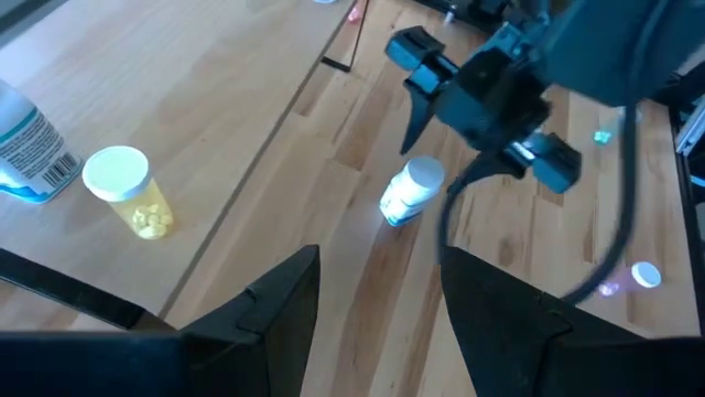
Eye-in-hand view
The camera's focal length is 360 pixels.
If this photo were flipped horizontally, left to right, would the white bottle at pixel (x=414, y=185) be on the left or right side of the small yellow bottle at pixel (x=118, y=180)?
left

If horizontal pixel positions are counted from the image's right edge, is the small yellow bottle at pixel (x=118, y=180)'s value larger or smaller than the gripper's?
larger

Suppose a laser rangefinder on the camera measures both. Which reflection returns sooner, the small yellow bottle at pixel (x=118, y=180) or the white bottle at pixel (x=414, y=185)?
the small yellow bottle

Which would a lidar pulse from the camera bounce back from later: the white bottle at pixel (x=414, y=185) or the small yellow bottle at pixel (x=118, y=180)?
the white bottle

